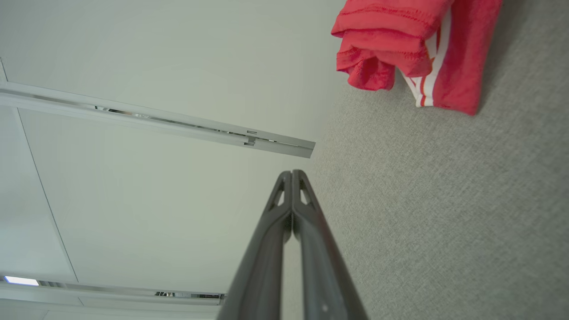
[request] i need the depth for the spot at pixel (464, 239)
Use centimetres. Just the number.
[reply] 13.5
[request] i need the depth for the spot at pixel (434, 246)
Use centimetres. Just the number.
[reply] 15.4
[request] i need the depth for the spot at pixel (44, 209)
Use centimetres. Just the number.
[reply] 84.9
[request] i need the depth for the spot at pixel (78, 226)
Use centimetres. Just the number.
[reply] 93.9
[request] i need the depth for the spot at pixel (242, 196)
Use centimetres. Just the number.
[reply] 94.7
